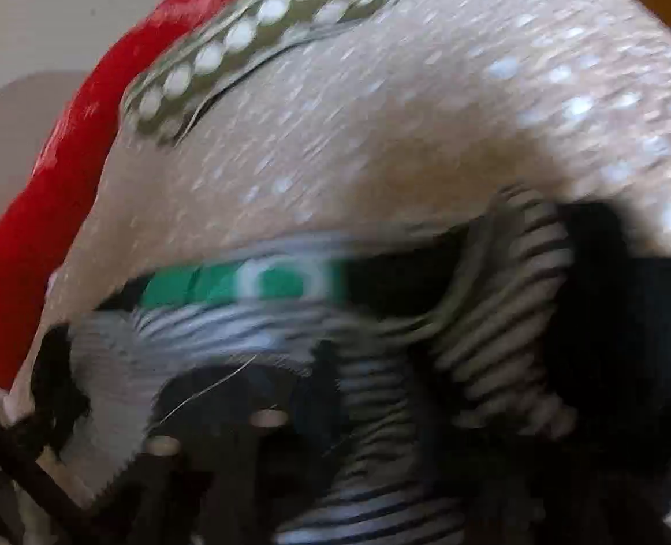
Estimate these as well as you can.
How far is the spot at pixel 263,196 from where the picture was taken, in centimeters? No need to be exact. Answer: Close to 22 centimeters.
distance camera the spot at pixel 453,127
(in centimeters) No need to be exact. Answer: 15 centimeters or so.
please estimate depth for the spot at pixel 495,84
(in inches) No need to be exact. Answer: I'd estimate 6 inches.
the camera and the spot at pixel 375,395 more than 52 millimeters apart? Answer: Yes
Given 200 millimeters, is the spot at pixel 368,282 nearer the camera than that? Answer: Yes
